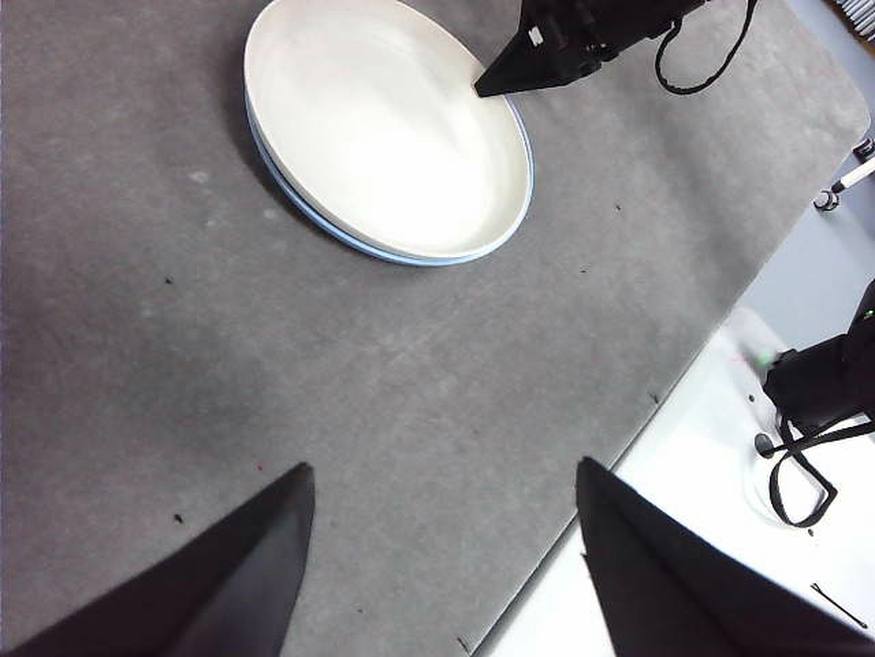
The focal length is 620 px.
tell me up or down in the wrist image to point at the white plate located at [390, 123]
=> up
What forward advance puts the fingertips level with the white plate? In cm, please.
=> approx. 35.3 cm
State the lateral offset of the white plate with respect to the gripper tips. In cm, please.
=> left 4.1 cm
